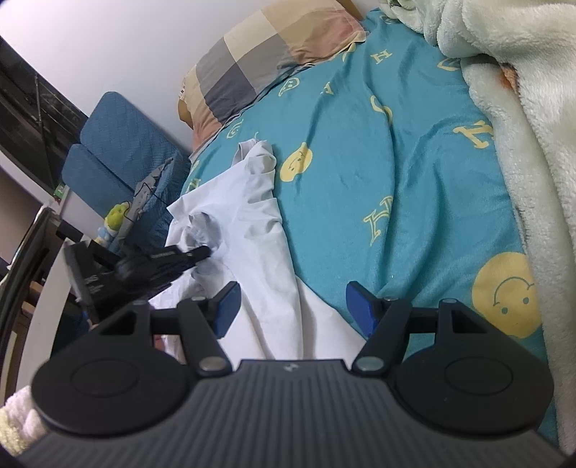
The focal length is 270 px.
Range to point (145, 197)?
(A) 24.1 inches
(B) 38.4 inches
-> B
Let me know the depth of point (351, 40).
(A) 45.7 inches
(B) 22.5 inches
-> B
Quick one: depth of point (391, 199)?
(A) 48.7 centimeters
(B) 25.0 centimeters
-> B
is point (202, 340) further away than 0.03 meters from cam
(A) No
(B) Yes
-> B
